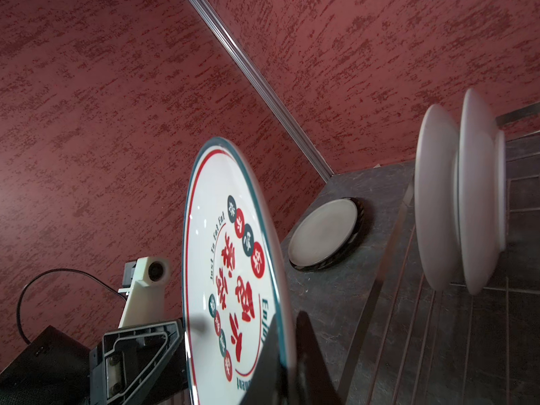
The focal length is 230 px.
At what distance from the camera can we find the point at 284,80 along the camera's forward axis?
705mm

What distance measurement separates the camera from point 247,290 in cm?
13.4

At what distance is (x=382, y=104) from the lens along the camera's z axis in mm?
525

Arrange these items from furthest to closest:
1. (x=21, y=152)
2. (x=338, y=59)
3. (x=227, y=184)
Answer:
(x=21, y=152)
(x=338, y=59)
(x=227, y=184)

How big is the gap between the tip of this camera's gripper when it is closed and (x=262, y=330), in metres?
0.028

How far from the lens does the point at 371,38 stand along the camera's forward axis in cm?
44.1

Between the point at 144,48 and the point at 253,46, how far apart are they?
12.04 inches

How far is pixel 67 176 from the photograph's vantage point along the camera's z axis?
0.593m

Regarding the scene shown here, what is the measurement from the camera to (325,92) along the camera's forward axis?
0.623 metres

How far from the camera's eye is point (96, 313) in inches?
24.17

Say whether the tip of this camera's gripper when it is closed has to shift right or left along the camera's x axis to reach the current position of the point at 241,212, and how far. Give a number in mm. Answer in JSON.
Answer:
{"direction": "left", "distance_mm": 22}

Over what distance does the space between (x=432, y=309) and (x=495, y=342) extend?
0.068 m

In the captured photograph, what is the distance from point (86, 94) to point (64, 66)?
2.82 inches

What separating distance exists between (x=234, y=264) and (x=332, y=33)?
541 mm

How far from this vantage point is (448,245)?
0.206 m

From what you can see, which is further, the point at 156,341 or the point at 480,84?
the point at 480,84

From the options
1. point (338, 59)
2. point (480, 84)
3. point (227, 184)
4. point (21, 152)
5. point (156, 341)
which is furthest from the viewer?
point (21, 152)

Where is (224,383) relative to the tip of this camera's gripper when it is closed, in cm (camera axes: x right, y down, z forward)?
(-3.6, 6.8, 6.7)

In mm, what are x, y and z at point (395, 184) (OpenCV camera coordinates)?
(307, -42, 531)

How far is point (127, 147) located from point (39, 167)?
0.181 meters

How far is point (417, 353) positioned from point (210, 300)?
0.854 ft

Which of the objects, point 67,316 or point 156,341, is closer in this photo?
point 156,341

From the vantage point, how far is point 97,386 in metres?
0.212

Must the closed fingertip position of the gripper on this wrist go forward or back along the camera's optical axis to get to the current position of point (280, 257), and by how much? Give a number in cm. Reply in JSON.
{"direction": "back", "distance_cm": 2.0}

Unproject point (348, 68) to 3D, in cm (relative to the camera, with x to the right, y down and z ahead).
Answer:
(19.0, -29.9, 52.4)

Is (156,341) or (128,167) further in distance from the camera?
(128,167)

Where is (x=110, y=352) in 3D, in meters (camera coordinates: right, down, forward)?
(-0.137, 0.121, 0.212)
